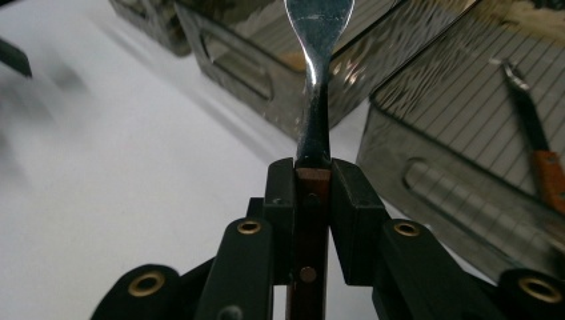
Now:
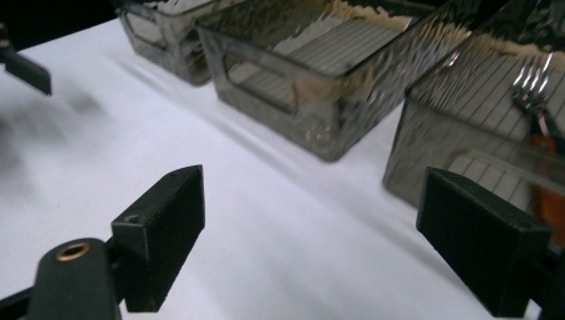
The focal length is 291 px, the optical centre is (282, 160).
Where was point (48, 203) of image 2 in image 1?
[40, 183]
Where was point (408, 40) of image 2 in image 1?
[390, 22]
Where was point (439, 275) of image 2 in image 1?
hidden
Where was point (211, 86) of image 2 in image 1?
[193, 58]
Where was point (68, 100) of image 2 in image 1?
[50, 74]
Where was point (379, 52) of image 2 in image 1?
[354, 42]
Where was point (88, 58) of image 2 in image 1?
[68, 19]
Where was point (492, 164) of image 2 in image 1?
[445, 175]
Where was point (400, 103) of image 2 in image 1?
hidden
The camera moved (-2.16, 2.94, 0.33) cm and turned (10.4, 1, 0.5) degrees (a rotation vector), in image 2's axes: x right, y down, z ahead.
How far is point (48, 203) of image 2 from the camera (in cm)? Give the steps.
Same point in image 1: (40, 183)
Lens distortion: small
With the camera's turn undone = (40, 183) rotated by (-10.4, -1, -0.5) degrees = (24, 241)
Disparity in y = 241 - 203 = 38 px
Pixels from centre = 241 - 160 = 81 px
Depth = (focal length * move down - pixels from centre * move ahead) / disparity = (291 * 2.94 - 81 * 0.33) / 38 = (855.54 - 26.73) / 38 = 828.81 / 38 = 21.8 cm
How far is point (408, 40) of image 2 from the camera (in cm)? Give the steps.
Same point in image 1: (390, 22)
Lens distortion: small
With the camera's turn undone = (390, 22) rotated by (-10.4, -1, -0.5) degrees = (377, 82)
Disparity in y = 82 - 40 = 42 px
Pixels from centre = 82 - 160 = -78 px
Depth = (focal length * move down - pixels from centre * move ahead) / disparity = (291 * 2.94 - (-78) * 0.33) / 42 = (855.54 - (-25.74)) / 42 = 881.28 / 42 = 21.0 cm
